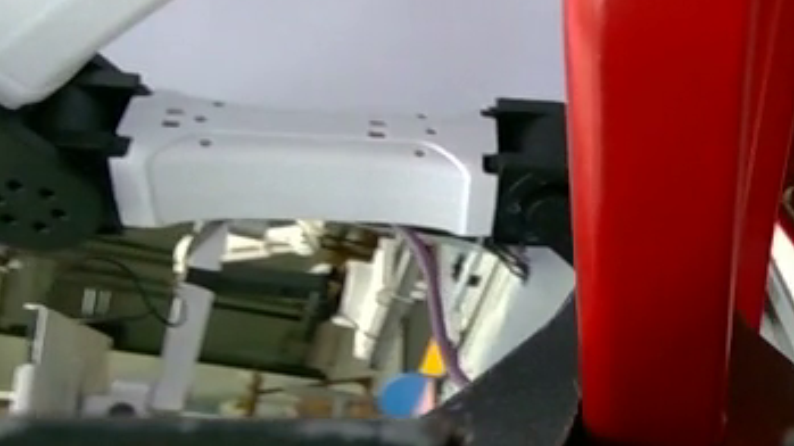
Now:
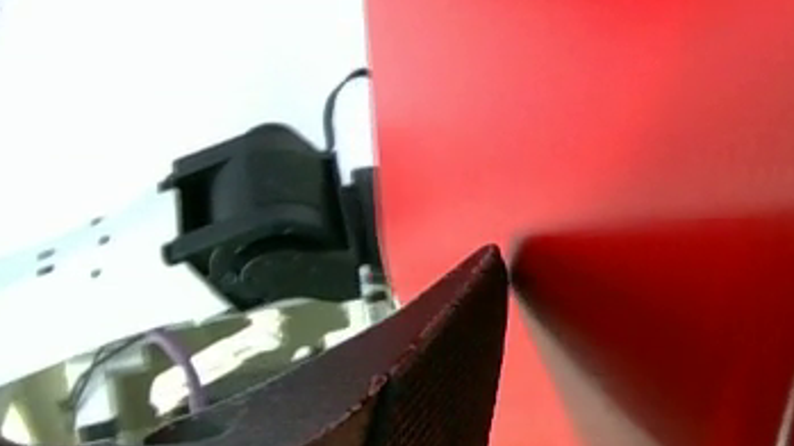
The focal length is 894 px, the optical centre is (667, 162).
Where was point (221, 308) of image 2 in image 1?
[485, 232]
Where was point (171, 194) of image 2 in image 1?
[492, 120]
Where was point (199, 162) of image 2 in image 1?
[518, 106]
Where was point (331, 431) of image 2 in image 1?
on the gripper
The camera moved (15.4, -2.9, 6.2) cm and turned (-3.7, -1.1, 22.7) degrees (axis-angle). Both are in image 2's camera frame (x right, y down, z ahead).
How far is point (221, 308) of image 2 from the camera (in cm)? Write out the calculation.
Match in image 1: (485, 232)
Lens distortion: small
Corrected for the turn = (485, 232) rotated by (3.7, 1.1, -22.7) degrees = (533, 236)
Shift in x = 533 − 221 = 312 px
Pixels from centre = 533 − 667 = -134 px
Depth = (focal length × move right − pixels from centre × move ahead) ÷ shift = (894 × 15.4 − (-134) × 6.2) ÷ 312 = (13767.6 − (-830.8)) ÷ 312 = 14598.4 ÷ 312 = 46.8 cm
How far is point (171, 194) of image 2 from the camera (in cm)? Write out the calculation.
Match in image 1: (492, 120)
Lens distortion: small
Corrected for the turn = (492, 120) rotated by (3.7, 1.1, -22.7) degrees = (495, 131)
Shift in x = 495 − 171 = 324 px
Pixels from centre = 495 − 667 = -172 px
Depth = (focal length × move right − pixels from centre × move ahead) ÷ shift = (894 × 15.4 − (-172) × 6.2) ÷ 324 = (13767.6 − (-1066.4)) ÷ 324 = 14834 ÷ 324 = 45.8 cm
